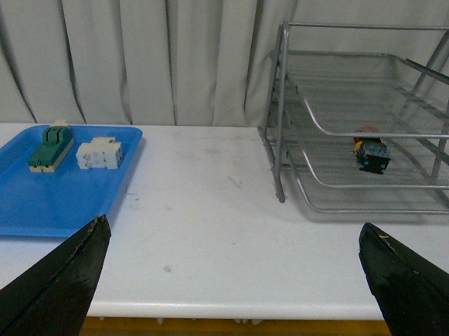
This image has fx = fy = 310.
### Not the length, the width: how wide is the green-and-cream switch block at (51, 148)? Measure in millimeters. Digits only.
53

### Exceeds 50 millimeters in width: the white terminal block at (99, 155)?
yes

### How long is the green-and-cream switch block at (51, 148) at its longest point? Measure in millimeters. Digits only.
111

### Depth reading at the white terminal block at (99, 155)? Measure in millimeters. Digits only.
567

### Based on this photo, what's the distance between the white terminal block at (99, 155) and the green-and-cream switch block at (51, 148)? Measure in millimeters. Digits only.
105

